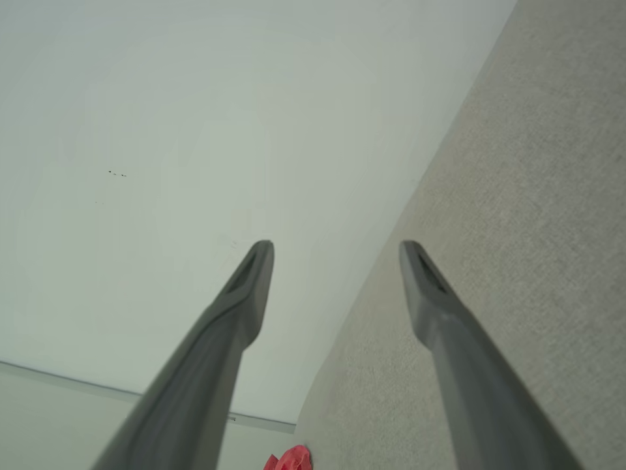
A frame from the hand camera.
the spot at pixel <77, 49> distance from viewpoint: 53.6 centimeters
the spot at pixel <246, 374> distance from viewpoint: 98.2 centimeters
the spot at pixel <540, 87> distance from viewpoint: 22.8 centimeters
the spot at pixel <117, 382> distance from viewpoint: 107.9 centimeters
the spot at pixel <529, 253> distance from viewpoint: 19.4 centimeters
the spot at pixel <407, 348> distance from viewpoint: 30.5 centimeters
